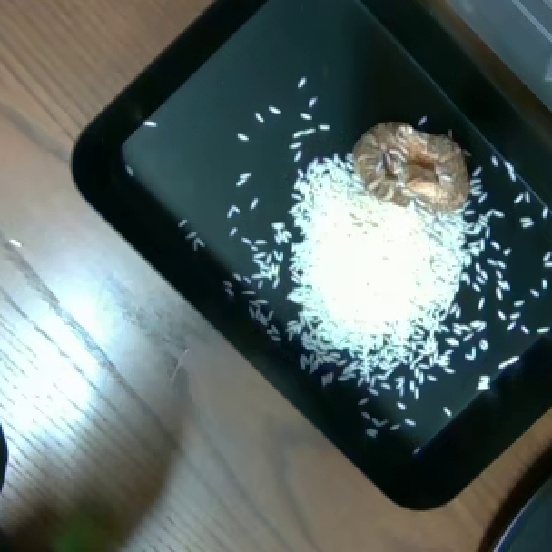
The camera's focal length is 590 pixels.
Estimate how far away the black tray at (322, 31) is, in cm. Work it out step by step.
Actual size ≈ 19.7 cm
Edge pixels: (238, 347), (497, 92)
Size in pixels = sqrt((497 - 238)^2 + (347 - 92)^2) = 363 px
Depth = focal length * actual size / size in pixels = 590 * 19.7 / 363 = 32.0 cm
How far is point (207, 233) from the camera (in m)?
0.331
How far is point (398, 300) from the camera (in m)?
0.337
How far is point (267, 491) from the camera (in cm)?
35.1
